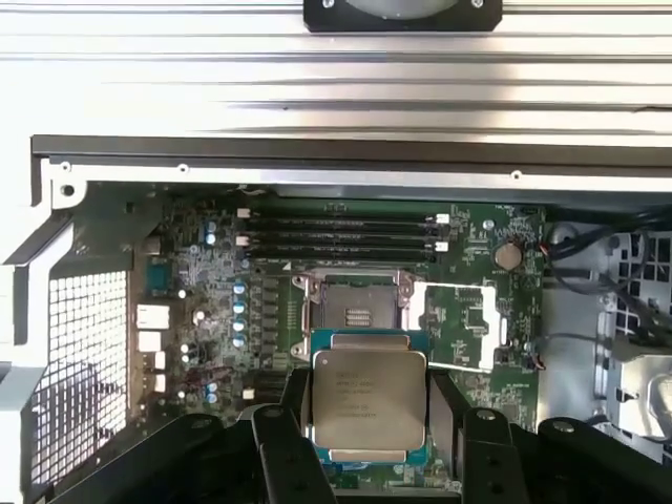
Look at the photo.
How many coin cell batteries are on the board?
One
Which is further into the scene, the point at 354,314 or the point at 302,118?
I'd go with the point at 354,314.
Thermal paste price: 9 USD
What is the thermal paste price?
The thermal paste price is 9 USD.
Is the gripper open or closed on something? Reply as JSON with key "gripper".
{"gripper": "closed on something"}
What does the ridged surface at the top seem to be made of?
Metal, likely aluminium
